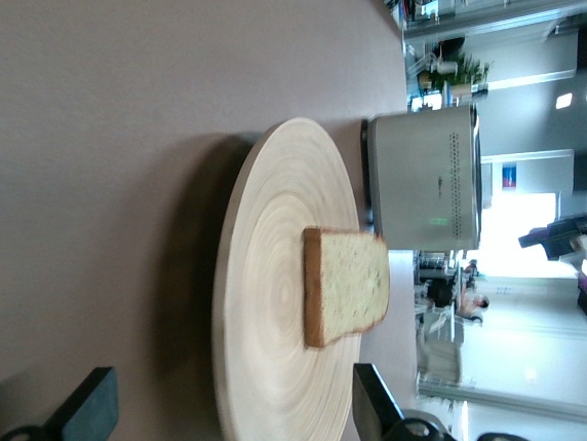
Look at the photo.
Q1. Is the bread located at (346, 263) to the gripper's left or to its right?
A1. right

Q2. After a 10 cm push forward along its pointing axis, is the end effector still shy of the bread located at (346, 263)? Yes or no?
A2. yes

